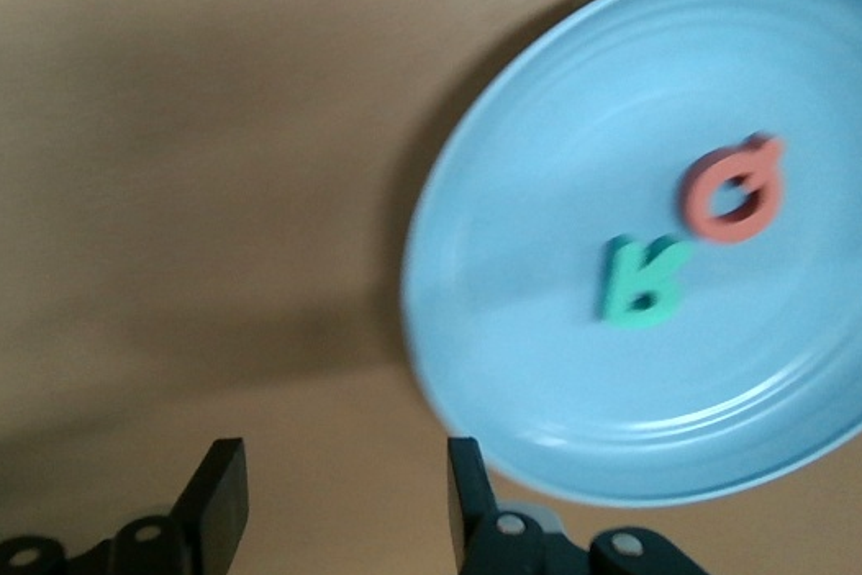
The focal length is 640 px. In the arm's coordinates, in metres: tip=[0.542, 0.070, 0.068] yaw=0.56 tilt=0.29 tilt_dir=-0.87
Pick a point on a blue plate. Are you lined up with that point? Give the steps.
Blue plate: pixel (777, 35)
Spot straight below the gripper: (346, 320)
Offset right in the image: about 0.135 m
Offset up in the image: about 0.099 m
Image right, in the arm's axes = (cos(yaw), sin(yaw)) = (cos(0.56), sin(0.56)) = (0.847, 0.531)
Image up, in the arm's axes = (-sin(yaw), cos(yaw)) = (-0.531, 0.847)
Move = offset right * image right + offset up * image up = 0.135 * (0.847, 0.531) + 0.099 * (-0.531, 0.847) = (0.062, 0.156) m
New position = tip + move = (0.542, 0.070) + (0.062, 0.156) = (0.604, 0.226) m
Distance to move = sqrt(0.062^2 + 0.156^2) = 0.168 m
Lined up (within 0.02 m)? 0.168 >= 0.02, so no
